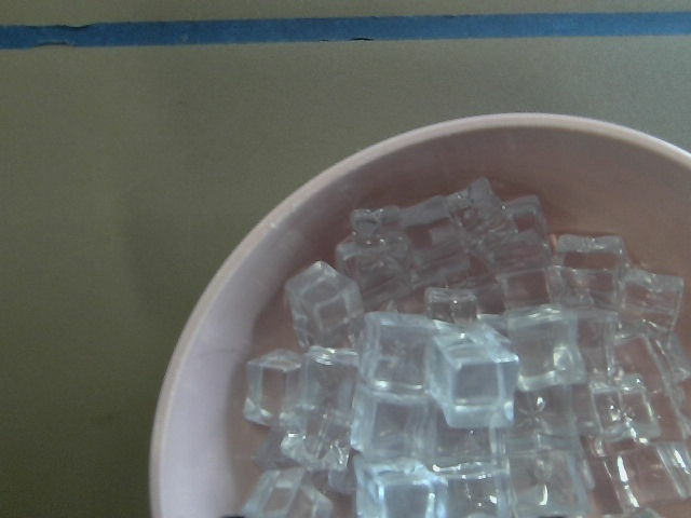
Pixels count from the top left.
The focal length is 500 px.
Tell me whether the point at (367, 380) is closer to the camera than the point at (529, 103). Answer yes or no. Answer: yes
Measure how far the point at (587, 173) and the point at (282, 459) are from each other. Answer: about 143 millimeters
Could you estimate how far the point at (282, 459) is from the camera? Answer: about 183 millimeters
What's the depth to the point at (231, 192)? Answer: about 224 millimeters
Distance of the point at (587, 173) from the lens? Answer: about 155 millimeters
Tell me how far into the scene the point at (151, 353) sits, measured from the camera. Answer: about 229 millimeters
